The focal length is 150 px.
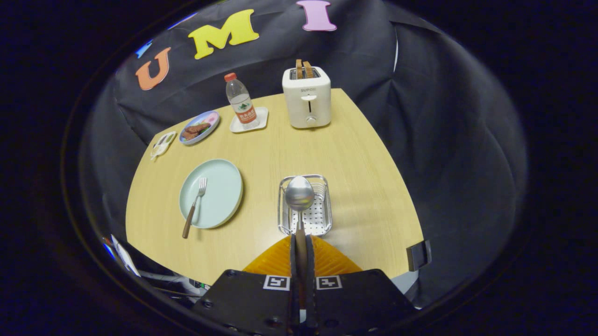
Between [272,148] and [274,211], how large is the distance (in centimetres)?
20.3

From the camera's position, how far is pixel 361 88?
0.688 m

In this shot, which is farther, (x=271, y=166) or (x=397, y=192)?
(x=271, y=166)

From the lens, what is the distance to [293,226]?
0.268m

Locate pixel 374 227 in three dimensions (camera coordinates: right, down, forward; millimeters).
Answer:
(142, 129, 258)

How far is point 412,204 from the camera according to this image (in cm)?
27.2

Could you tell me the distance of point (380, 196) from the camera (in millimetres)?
296

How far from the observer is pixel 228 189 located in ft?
1.095

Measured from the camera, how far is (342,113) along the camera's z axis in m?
0.474

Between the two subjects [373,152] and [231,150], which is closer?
[373,152]

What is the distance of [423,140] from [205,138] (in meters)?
1.031

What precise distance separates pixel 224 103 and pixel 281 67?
38.8cm

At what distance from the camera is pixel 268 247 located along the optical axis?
25.5 centimetres

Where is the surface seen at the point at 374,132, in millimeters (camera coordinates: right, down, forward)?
(217, -136, 411)

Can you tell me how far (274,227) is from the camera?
0.926 feet

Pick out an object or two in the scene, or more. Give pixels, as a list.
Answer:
- spoon (299,196)
- wire holder (322,219)

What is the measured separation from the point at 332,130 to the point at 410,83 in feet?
1.992

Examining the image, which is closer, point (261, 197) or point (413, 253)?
point (413, 253)
